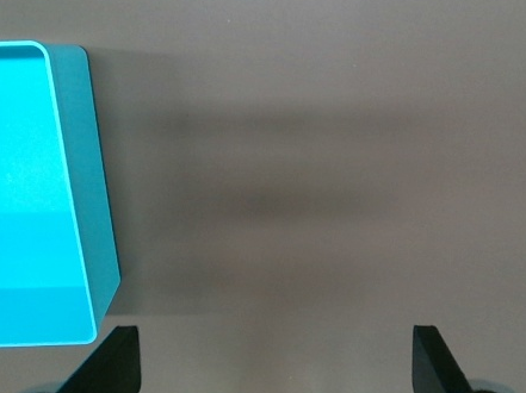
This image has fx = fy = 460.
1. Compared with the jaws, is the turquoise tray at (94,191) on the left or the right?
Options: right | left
left
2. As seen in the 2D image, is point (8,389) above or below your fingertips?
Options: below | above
below
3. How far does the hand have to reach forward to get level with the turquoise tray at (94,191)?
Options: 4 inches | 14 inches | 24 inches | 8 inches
14 inches
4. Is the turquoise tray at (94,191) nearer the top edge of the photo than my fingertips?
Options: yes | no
yes
